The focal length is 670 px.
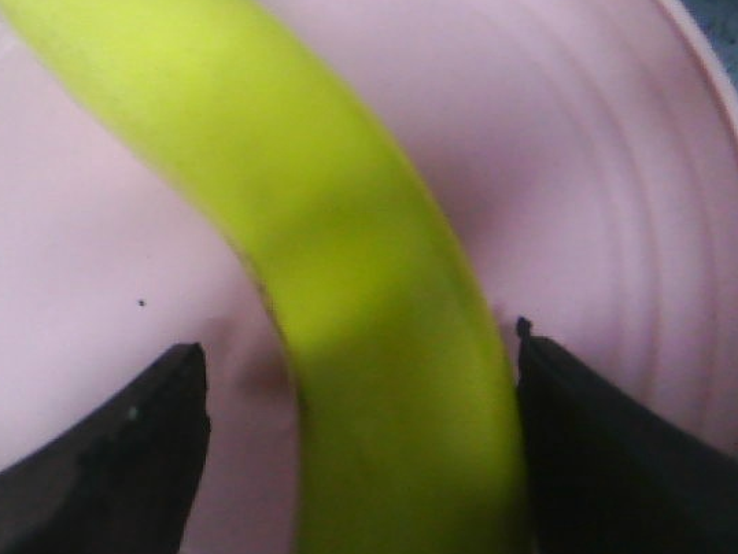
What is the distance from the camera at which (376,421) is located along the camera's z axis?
11.0 centimetres

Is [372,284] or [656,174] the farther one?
[656,174]

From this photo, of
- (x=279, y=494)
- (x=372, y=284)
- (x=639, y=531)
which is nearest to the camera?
(x=639, y=531)

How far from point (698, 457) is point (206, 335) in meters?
0.095

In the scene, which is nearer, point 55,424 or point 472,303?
point 472,303

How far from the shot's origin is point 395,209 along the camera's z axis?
4.60 inches

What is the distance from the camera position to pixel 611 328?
0.135m

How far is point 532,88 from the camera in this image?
14.6cm

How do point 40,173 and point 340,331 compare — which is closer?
point 340,331

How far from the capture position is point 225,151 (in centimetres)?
11.9

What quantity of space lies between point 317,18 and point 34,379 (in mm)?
99

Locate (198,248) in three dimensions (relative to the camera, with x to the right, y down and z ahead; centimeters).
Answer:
(-3.7, -0.6, 14.6)

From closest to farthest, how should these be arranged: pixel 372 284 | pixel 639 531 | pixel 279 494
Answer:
1. pixel 639 531
2. pixel 372 284
3. pixel 279 494

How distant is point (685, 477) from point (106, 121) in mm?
118

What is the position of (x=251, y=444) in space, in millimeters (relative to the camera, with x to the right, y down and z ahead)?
(-23, 33, 136)

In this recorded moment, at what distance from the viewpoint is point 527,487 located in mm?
112

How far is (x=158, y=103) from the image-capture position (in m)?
0.122

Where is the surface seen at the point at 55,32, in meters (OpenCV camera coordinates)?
(-0.060, -0.047, 0.127)

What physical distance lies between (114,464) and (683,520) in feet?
0.195

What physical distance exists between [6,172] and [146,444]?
0.092 m

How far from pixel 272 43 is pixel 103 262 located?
61mm

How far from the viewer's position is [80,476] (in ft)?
0.239

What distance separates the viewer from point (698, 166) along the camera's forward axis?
13.0 cm
